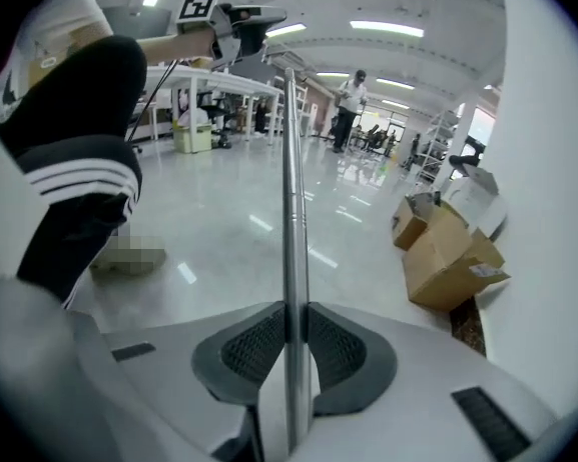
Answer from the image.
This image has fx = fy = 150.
**Question:** What depth would a depth sensor at the camera report for pixel (183, 165)? Report lengths in m. Return JSON.
**Answer:** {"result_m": 0.873}

**Question:** Where along the depth axis is pixel (184, 148), counting from the camera? Report lengths in m. Return JSON.
**Answer:** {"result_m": 1.055}

**Question:** Find the distance between pixel (208, 215) and the camera. Report lengths in m. Return JSON.
**Answer:** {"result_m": 0.495}

**Question:** Pixel (198, 197) is less than 1.2 metres from camera, true? Return JSON.
**Answer:** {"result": true}

**Question:** I'd like the distance from the camera to pixel (406, 311). Report lengths in m. Return JSON.
**Answer:** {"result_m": 0.330}

**Question:** Tell me how far into the scene pixel (209, 241) sits, measured from the camera. Report lengths in m. Return JSON.
**Answer:** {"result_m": 0.405}

**Question:** What's the camera's distance to pixel (244, 167)? Report lengths in m. Return JSON.
**Answer:** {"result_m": 0.945}

**Question:** How far does pixel (406, 311) sit from pixel (184, 148)? Report lengths in m. Return JSON.
**Answer:** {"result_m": 1.699}

